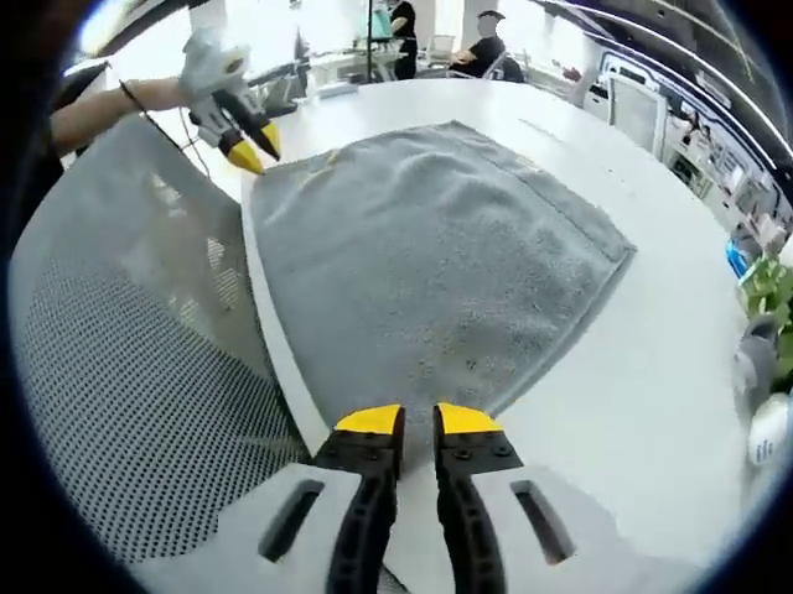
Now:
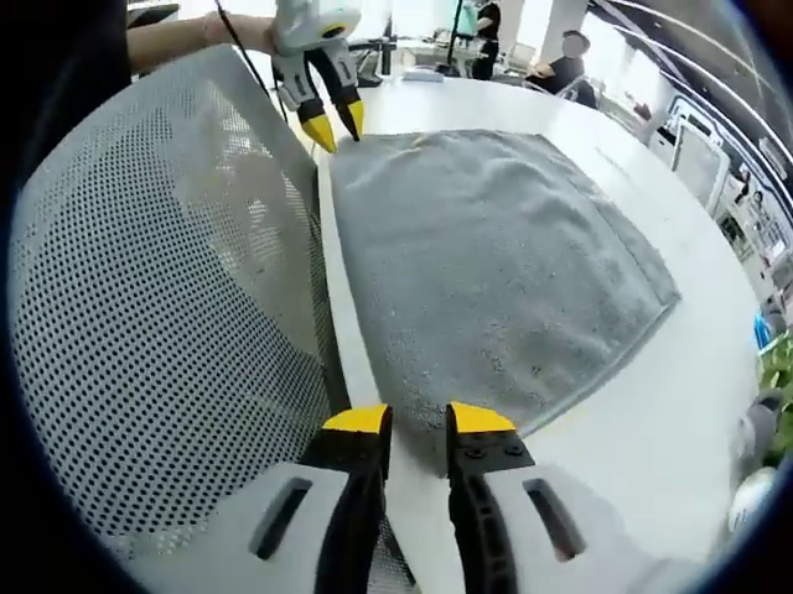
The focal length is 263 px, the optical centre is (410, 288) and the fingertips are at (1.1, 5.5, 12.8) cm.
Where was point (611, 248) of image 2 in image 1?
[543, 218]
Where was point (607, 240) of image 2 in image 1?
[538, 211]
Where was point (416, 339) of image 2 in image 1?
[341, 359]
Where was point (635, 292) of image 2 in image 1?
[577, 257]
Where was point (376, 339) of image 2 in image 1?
[306, 364]
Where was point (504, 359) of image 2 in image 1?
[433, 361]
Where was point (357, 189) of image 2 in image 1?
[274, 223]
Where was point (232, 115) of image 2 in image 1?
[151, 180]
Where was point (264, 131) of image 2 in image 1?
[184, 188]
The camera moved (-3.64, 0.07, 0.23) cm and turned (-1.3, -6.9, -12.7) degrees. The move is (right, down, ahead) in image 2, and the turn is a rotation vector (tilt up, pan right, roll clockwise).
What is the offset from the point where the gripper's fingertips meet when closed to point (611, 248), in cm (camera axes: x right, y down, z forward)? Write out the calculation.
Match in image 1: (543, 218)
Lens distortion: too large to triangulate
Depth ~ 22.1 cm
Right of the camera ~ 21.7 cm
Down from the camera ~ -4.3 cm
From the fingertips = (right, down, depth) - fingertips = (21.7, -4.3, 22.1) - (1.1, 5.5, 12.8) = (20.6, -9.8, 9.3) cm
Between the fingers? no
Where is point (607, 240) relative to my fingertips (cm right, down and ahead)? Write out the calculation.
Match in image 1: (538, 211)
Lens distortion: too large to triangulate
Depth ~ 22.7 cm
Right of the camera ~ 21.8 cm
Down from the camera ~ -5.3 cm
From the fingertips = (right, down, depth) - fingertips = (21.8, -5.3, 22.7) - (1.1, 5.5, 12.8) = (20.7, -10.8, 9.9) cm
Between the fingers? no
